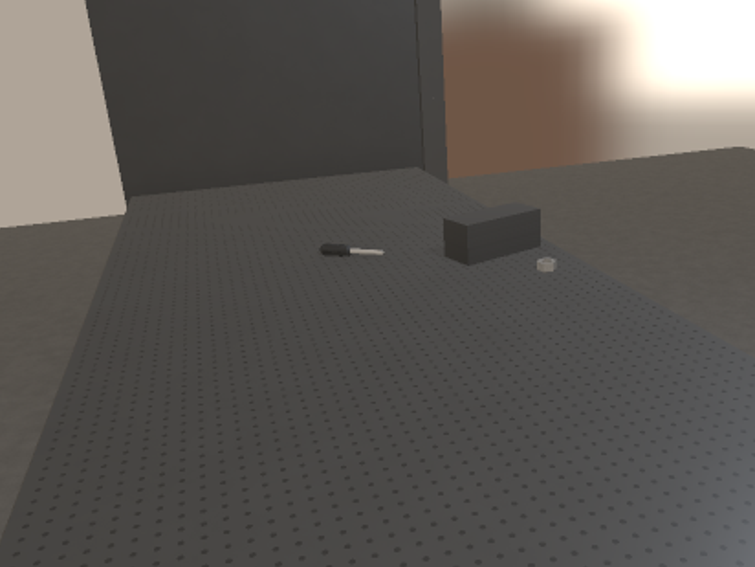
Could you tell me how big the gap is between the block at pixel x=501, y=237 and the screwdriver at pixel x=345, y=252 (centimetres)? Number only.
7.4
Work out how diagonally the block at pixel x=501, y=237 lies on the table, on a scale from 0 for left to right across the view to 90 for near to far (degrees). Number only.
30
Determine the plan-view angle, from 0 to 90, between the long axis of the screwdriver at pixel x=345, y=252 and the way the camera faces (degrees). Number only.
66
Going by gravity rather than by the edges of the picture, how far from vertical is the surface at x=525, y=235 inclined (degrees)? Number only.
0
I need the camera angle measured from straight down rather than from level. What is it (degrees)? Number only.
70
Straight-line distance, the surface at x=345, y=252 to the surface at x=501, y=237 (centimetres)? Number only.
19.2
